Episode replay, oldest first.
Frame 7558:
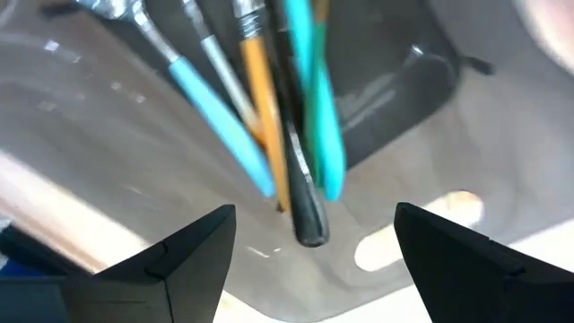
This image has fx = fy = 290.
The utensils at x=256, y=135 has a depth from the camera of 6.2 inches.
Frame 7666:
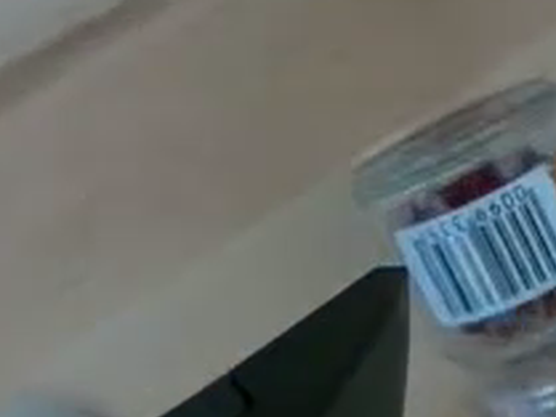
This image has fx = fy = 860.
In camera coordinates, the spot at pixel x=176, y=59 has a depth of 6.8 inches.
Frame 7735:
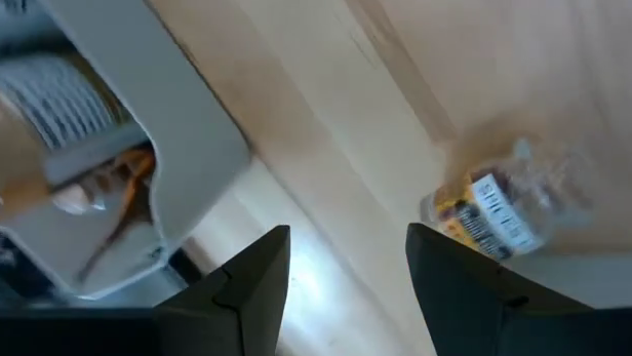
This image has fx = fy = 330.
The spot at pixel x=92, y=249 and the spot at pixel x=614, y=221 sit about 11.2 inches from each other.
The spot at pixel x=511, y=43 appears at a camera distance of 5.0 inches.
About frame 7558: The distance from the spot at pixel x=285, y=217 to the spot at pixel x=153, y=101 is 4.5 inches.
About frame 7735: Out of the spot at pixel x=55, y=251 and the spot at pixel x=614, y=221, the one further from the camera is the spot at pixel x=55, y=251.
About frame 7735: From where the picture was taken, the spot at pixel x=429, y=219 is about 7.0 inches away.
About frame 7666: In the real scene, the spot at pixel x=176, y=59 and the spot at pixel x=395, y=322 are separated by 3.8 inches, point to point.
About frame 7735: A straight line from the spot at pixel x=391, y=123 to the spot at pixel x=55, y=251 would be 8.5 inches long.
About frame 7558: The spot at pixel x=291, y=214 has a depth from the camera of 6.3 inches.
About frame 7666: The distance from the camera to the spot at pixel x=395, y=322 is 3.6 inches.
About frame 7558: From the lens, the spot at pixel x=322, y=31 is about 5.0 inches away.
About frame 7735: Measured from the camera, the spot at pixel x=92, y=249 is 8.4 inches away.
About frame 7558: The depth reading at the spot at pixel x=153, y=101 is 6.5 inches.
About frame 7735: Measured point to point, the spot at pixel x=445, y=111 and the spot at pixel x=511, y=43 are 1.4 inches apart.
